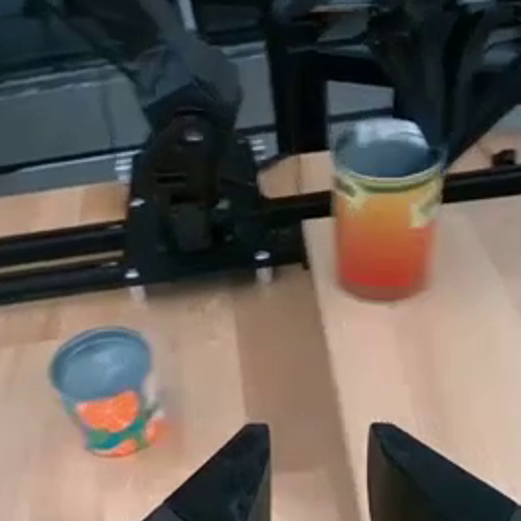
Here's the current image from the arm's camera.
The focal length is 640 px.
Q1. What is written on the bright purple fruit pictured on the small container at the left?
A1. The fruit pictured is orange, not purple.

Q2. Tell me if the short metal cylinder at (387, 212) is wider than 3 cm.
A2. Yes

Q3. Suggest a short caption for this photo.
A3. Robot gripper near two colourful containers

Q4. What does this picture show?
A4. Two open, colourful cans or cups stand on light wooden surfaces in front of black robotic equipment, with dark gripper fingers at the bottom edge.

Q5. how long the short metal cylinder at (387, 212) in real life
Reply in plain English.
A5. Maybe 11.3 cm.

